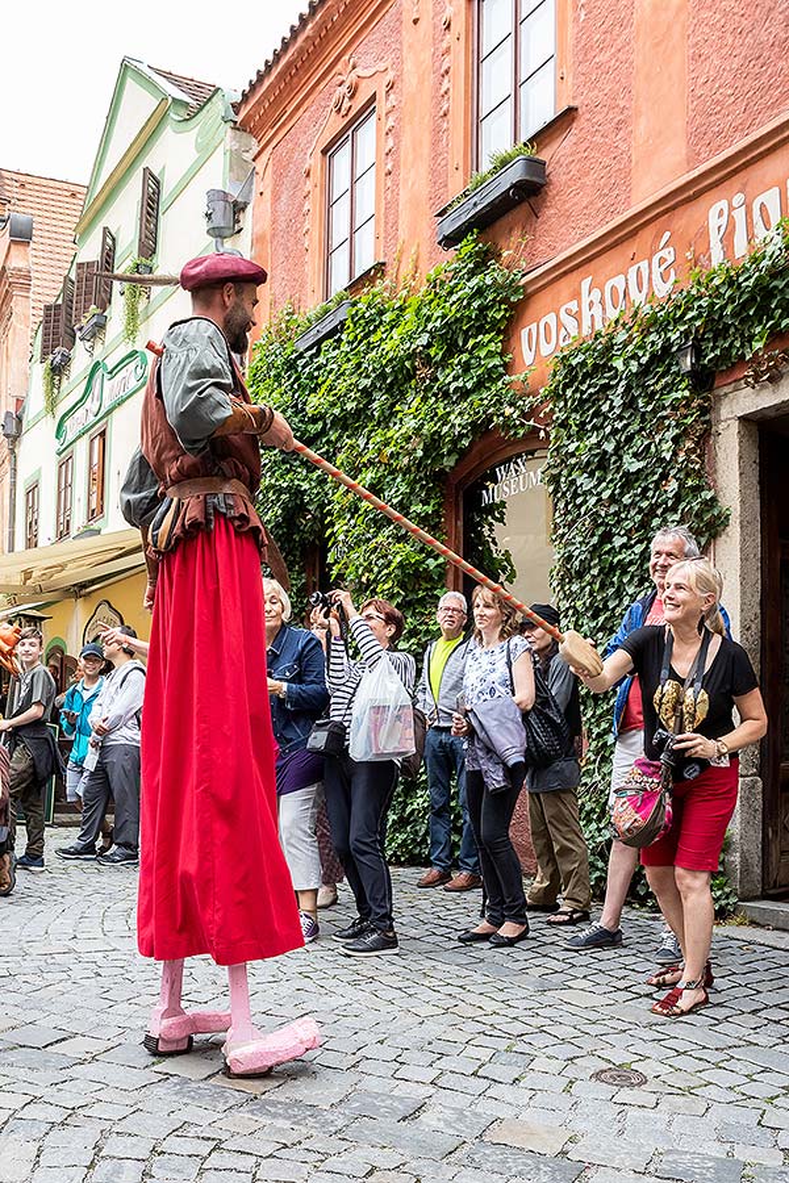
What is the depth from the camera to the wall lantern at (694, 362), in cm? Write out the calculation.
Edges: (684, 343), (705, 389)
Real size parallel to the image plane ≈ 28.7 cm
Apparent size = sqrt((705 - 684)^2 + (389 - 343)^2) = 51 px
Focal length ≈ 1240 px
Depth = focal length * real size / apparent size = 1240 * 28.7 / 51 = 697.8 cm
